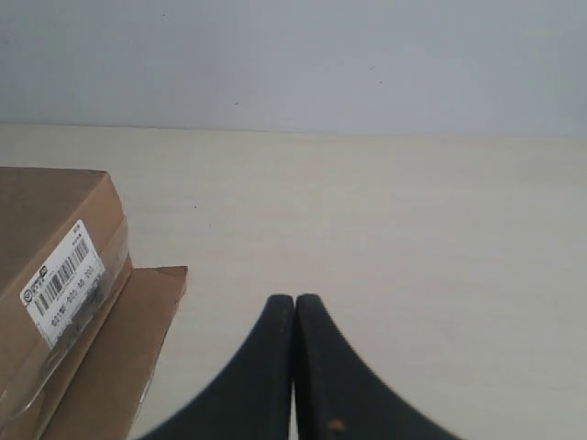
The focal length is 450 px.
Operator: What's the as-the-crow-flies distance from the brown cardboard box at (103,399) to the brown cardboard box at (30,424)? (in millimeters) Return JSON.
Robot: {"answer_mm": 47}
